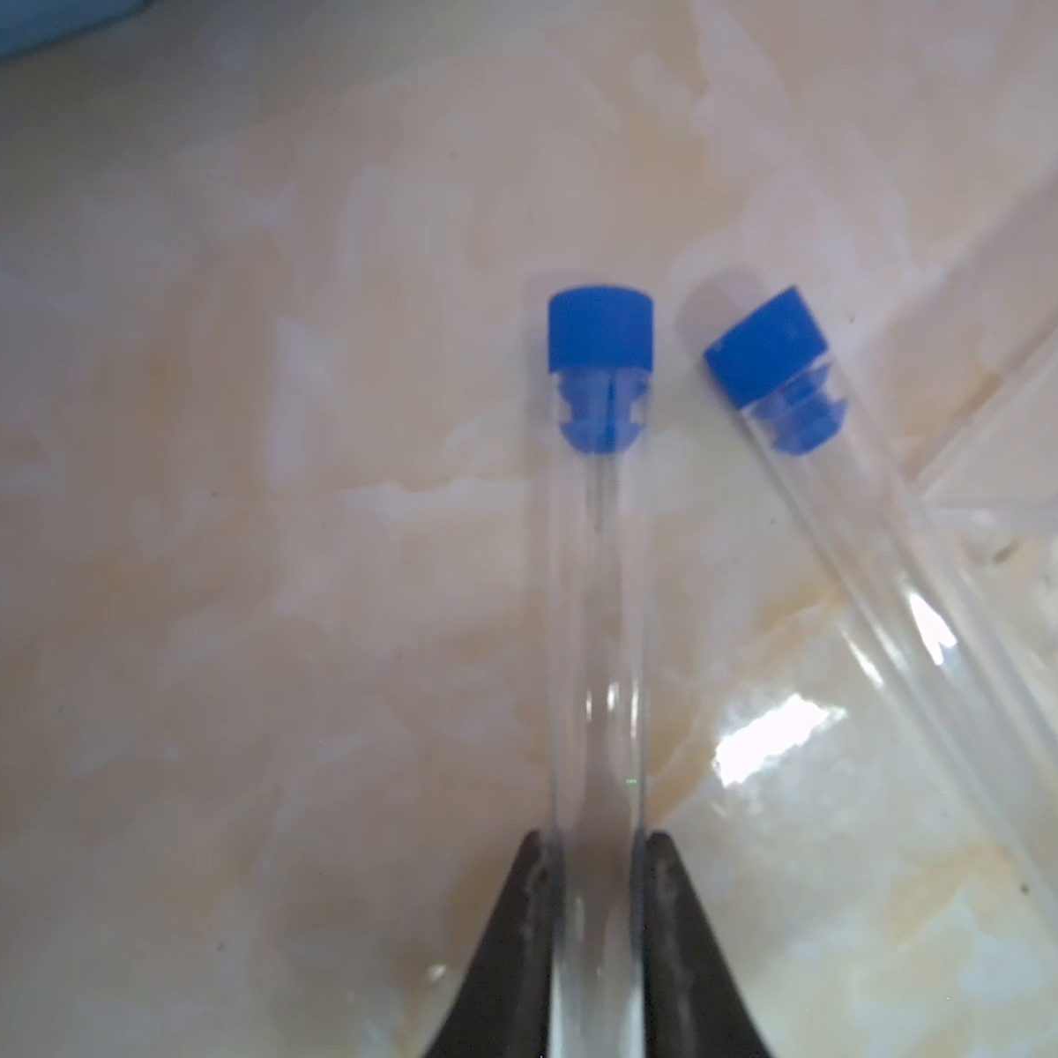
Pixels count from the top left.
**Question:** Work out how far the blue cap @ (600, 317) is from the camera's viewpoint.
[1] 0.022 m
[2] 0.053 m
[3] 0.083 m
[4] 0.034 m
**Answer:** 3

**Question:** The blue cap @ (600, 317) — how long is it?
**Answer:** 0.015 m

